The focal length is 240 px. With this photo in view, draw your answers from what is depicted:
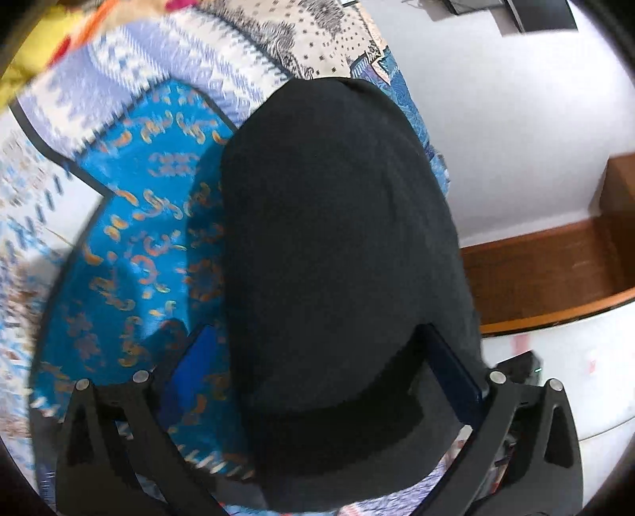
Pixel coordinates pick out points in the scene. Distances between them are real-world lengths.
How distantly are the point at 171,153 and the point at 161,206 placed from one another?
3.6 centimetres

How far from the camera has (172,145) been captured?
0.12 meters

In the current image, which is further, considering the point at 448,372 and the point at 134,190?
the point at 134,190

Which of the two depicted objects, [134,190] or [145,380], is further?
[134,190]

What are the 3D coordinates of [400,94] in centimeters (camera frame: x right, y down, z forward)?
(17.9, -35.6, 42.9)

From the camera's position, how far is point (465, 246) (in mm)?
2018

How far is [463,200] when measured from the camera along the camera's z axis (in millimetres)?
1619

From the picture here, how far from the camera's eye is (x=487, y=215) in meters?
1.68

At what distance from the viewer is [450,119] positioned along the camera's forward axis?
3.495ft

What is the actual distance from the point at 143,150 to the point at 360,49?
348 mm

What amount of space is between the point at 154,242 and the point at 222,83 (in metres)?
0.15

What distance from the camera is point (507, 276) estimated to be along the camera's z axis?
159.9 cm

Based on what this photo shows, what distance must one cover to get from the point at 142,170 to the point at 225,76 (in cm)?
12.8

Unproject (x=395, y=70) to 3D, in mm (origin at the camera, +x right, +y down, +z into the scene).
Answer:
(171, -416, 407)

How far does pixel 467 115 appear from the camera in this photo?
3.279ft

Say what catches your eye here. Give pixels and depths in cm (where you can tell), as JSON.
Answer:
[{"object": "large black garment", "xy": [337, 246]}, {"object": "patchwork bedspread", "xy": [131, 206], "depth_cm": 10.3}]

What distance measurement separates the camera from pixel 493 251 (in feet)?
5.82

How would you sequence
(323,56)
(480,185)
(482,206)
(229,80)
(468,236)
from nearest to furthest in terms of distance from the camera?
1. (229,80)
2. (323,56)
3. (480,185)
4. (482,206)
5. (468,236)
